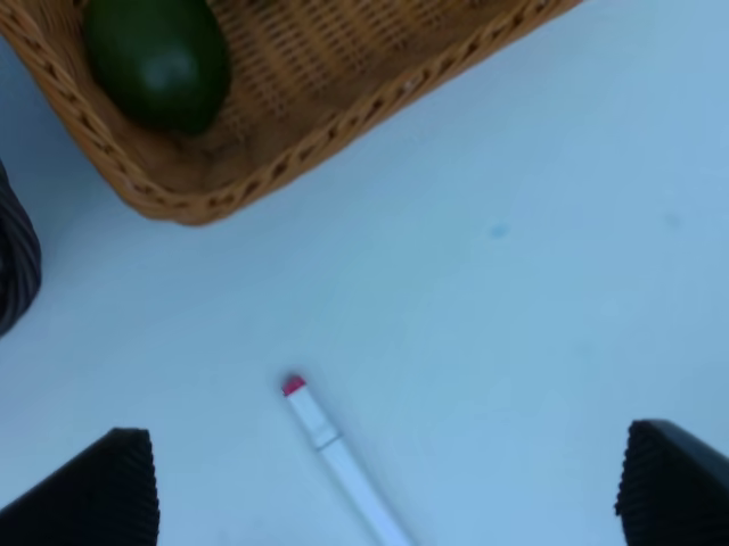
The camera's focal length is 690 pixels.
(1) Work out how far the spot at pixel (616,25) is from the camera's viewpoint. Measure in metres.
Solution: It's about 0.394 metres away.
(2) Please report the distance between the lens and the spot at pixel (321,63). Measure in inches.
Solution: It's about 13.8 inches away.
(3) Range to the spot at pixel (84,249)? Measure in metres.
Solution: Maybe 0.328 metres.
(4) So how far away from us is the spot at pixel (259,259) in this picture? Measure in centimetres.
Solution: Estimated at 34.7 centimetres.
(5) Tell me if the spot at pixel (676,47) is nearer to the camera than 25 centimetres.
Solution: No
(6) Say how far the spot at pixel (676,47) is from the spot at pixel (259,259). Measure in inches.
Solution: It comes to 10.5 inches.
